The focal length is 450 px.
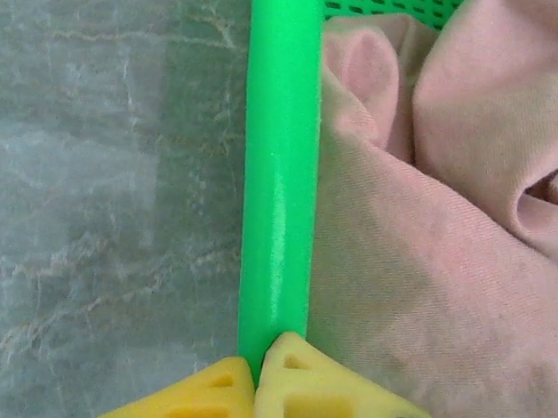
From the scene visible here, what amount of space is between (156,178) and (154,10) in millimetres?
69

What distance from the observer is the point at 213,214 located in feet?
0.613

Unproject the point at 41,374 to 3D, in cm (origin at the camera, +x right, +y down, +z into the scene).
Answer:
(-8.9, 6.2, 16.2)

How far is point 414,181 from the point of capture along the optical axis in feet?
0.383

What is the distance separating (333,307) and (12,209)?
12.1cm

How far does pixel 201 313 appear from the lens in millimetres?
185

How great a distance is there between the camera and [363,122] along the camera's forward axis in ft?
0.393

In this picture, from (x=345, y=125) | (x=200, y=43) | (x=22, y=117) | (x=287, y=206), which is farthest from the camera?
(x=200, y=43)

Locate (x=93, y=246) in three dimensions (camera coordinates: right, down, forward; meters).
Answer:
(-0.072, 0.014, 0.169)

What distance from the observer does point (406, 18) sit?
192 millimetres

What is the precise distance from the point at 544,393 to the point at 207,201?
128 millimetres

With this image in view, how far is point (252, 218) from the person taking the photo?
0.315ft

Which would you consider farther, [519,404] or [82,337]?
[82,337]

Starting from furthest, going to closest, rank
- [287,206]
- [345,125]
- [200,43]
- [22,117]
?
[200,43] → [22,117] → [345,125] → [287,206]

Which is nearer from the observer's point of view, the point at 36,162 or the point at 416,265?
the point at 416,265

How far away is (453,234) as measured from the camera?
0.117m

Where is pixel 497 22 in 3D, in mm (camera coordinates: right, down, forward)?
(73, -63, 154)

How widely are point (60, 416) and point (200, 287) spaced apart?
0.233 feet

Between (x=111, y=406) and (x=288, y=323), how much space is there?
0.376 ft

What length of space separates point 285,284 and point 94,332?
0.108 meters

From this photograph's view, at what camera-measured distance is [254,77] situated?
98 mm

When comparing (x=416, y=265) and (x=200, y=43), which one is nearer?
(x=416, y=265)

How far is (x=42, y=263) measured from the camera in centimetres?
16.3
